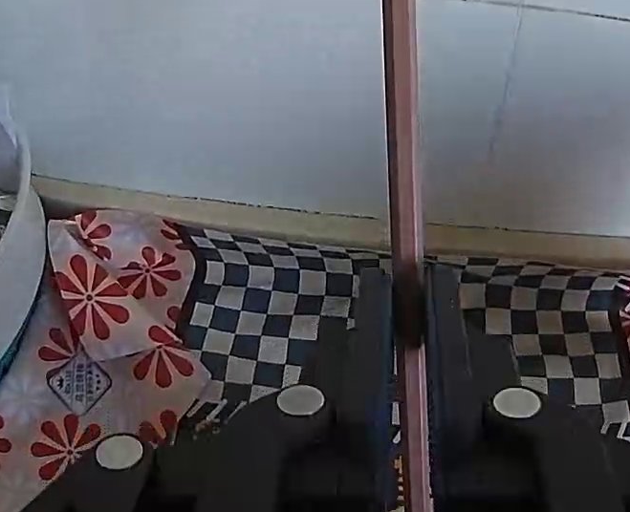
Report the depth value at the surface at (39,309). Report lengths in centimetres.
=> 30.2 cm or so.
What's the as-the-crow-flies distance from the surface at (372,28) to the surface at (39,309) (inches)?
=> Looks like 9.1 in.
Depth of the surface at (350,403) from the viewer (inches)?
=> Maybe 3.3 in.
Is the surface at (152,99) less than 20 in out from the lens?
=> Yes.
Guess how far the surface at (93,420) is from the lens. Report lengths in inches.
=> 10.9 in, roughly.
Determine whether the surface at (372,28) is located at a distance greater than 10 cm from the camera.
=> Yes.
